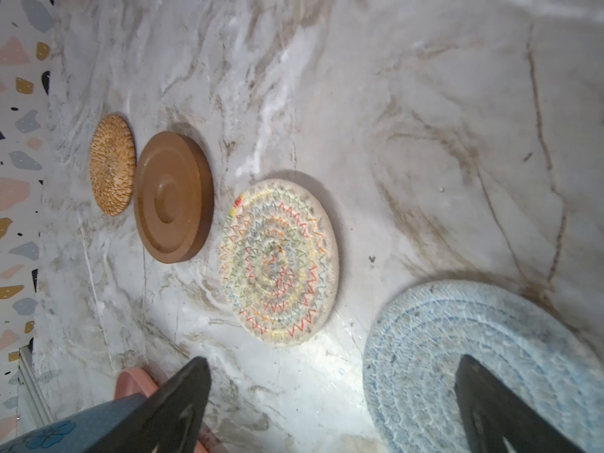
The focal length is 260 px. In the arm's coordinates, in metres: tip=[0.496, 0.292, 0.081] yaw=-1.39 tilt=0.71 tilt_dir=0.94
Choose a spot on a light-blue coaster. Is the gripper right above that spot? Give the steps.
Light-blue coaster: pixel (450, 318)
Where the gripper would land: (377, 325)
Error right in the picture ≈ 0.035 m
Error up in the picture ≈ 0.010 m
Picture right, in the arm's axes = (cos(yaw), sin(yaw)) = (cos(-1.39), sin(-1.39)) = (0.180, -0.984)
Picture up, in the arm's axes = (-sin(yaw), cos(yaw)) = (0.984, 0.180)
Move = error right · picture right + error up · picture up = 0.035 · (0.180, -0.984) + 0.010 · (0.984, 0.180) = (0.016, -0.033) m
Goal = tip + move = (0.496, 0.292) + (0.016, -0.033) = (0.512, 0.259) m
Length of the move = √(0.016² + (-0.033)²) = 0.037 m
Lined up (within 0.02 m)? 0.037 ≥ 0.02, so no
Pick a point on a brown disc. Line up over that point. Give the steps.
Brown disc: pixel (173, 178)
Where the gripper would land: (377, 325)
Error right in the picture ≈ -0.185 m
Error up in the picture ≈ 0.093 m
Picture right, in the arm's axes = (cos(yaw), sin(yaw)) = (cos(-1.39), sin(-1.39)) = (0.180, -0.984)
Picture up, in the arm's axes = (-sin(yaw), cos(yaw)) = (0.984, 0.180)
Move = error right · picture right + error up · picture up = -0.185 · (0.180, -0.984) + 0.093 · (0.984, 0.180) = (0.058, 0.199) m
Goal = tip + move = (0.496, 0.292) + (0.058, 0.199) = (0.554, 0.491) m
Length of the move = √(0.058² + 0.199²) = 0.207 m
Already lined up (within 0.02 m)? 0.207 ≥ 0.02, so no
